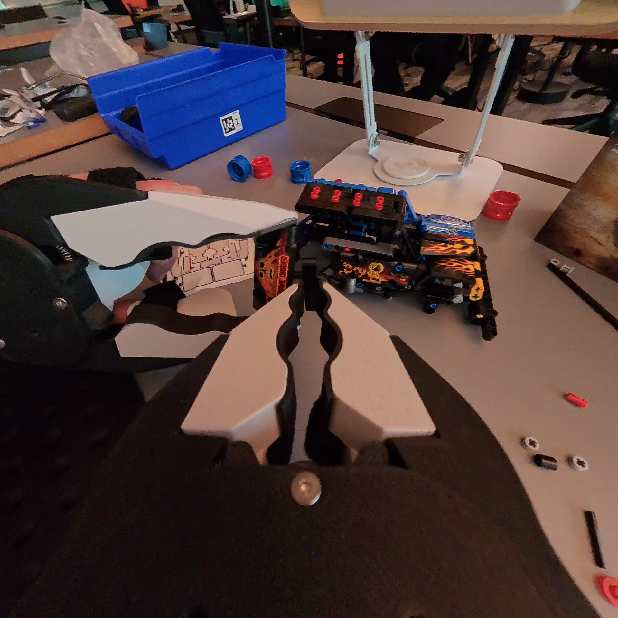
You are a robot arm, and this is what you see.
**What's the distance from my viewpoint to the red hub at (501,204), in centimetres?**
approx. 28.1 cm

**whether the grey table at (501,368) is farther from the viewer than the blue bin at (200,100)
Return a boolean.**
false

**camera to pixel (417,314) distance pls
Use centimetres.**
approx. 23.0 cm

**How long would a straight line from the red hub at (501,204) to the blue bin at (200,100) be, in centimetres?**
approx. 45.2 cm

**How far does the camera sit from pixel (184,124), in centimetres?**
approx. 40.9 cm

